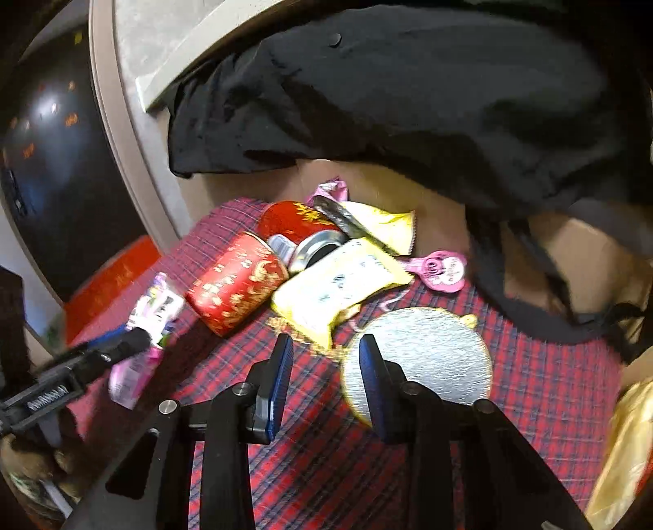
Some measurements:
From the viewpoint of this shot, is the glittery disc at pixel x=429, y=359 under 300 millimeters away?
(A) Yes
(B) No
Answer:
A
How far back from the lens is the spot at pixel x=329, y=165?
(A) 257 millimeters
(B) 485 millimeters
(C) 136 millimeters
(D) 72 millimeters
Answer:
A
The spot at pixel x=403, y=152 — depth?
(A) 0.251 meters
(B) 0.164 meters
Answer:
B
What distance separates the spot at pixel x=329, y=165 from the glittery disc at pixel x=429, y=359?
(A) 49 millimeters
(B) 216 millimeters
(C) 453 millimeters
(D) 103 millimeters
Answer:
B
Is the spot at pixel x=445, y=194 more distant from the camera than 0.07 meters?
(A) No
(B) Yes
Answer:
B
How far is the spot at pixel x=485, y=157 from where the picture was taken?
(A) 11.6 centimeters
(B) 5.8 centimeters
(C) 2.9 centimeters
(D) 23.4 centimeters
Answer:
A
